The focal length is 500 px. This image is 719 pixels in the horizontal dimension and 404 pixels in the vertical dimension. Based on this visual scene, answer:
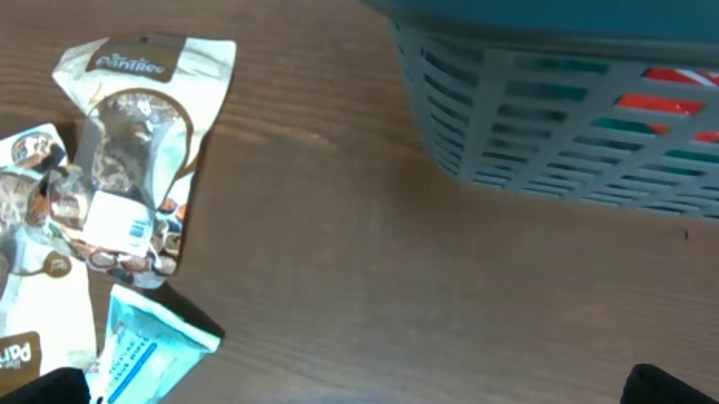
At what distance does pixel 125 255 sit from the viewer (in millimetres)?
377

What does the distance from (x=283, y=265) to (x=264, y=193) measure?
0.201 ft

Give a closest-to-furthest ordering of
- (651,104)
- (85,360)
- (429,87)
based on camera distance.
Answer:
(651,104) → (429,87) → (85,360)

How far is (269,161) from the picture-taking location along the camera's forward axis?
16.11 inches

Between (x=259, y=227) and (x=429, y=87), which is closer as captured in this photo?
(x=429, y=87)

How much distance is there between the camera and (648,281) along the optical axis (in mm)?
362

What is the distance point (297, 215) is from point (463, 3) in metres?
0.291

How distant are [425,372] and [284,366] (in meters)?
0.103

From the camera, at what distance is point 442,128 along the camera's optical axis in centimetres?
26.3

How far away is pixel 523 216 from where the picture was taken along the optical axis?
38.0 cm

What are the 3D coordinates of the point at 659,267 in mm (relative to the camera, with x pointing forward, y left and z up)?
(364, -211, -47)

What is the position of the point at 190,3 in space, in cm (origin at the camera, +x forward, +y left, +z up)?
(45.5, 15.5, 18.1)

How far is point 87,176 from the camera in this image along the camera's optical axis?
0.372 m

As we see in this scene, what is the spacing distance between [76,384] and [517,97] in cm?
16.6

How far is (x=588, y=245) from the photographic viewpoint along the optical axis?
0.371 meters

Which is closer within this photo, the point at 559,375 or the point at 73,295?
the point at 559,375

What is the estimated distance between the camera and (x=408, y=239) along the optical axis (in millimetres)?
383

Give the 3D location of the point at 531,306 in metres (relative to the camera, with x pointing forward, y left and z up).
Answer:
(0.364, -0.122, -0.075)

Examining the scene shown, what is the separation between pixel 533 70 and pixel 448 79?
0.035 m

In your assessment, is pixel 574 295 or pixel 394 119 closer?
pixel 574 295

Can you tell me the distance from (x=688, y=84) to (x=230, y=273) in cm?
31.9

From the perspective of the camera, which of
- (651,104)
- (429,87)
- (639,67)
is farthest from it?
(429,87)

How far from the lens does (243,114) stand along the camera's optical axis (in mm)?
422
